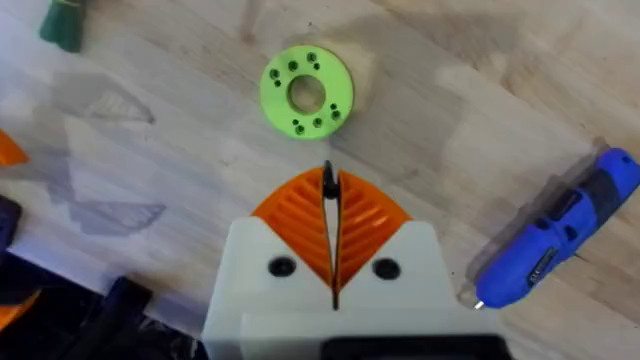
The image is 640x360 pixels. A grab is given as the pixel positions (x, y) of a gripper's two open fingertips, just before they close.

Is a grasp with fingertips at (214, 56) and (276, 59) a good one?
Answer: No

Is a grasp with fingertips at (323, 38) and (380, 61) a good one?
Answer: No

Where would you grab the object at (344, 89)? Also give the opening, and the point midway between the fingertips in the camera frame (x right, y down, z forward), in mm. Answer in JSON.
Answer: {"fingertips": [[315, 140], [345, 54]], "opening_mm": 90, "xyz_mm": [5, -75, 362]}

